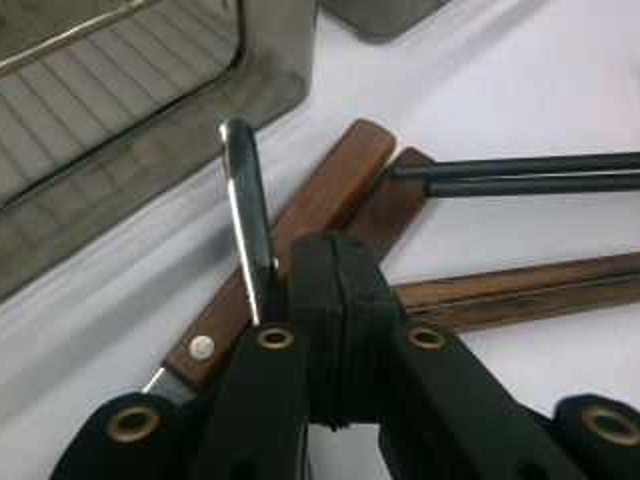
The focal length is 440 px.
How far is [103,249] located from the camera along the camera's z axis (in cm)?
13.0

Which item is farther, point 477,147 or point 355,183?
point 477,147

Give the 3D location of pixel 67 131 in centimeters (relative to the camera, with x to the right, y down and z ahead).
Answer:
(-5.8, -2.5, 9.6)

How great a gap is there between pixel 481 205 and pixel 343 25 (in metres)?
0.099

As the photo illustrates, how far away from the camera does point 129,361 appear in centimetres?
11.5

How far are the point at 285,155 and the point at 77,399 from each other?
0.322 ft

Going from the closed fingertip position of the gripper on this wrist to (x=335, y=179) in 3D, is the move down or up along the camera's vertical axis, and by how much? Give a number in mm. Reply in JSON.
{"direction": "up", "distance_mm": 26}

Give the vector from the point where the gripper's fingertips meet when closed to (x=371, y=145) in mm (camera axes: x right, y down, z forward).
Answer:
(15, -38, 26)

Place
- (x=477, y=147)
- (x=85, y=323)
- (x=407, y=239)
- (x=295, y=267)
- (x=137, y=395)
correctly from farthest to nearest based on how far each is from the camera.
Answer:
1. (x=477, y=147)
2. (x=407, y=239)
3. (x=85, y=323)
4. (x=295, y=267)
5. (x=137, y=395)

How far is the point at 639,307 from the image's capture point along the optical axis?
0.135 m

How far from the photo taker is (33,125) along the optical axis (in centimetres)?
8.8

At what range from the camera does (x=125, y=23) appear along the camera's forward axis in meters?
0.089

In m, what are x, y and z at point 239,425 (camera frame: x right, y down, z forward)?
(-0.010, 0.023, 0.052)

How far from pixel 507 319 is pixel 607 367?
32 mm

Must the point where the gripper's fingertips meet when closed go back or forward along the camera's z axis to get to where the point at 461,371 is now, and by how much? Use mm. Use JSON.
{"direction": "back", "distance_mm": 51}

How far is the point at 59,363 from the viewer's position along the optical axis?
0.113 meters

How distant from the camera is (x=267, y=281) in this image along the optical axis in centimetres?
11.3

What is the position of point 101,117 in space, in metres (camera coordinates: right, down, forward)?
(-0.053, -0.030, 0.100)

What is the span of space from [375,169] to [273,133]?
1.67 inches

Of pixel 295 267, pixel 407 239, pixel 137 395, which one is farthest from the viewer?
pixel 407 239

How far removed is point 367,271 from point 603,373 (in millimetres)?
84

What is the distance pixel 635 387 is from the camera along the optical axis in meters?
0.123

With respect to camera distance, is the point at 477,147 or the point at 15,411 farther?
the point at 477,147

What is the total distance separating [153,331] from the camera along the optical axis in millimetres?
119

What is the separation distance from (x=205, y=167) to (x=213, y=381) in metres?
0.073

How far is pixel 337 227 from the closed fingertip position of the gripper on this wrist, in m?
0.021

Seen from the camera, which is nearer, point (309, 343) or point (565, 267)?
point (309, 343)
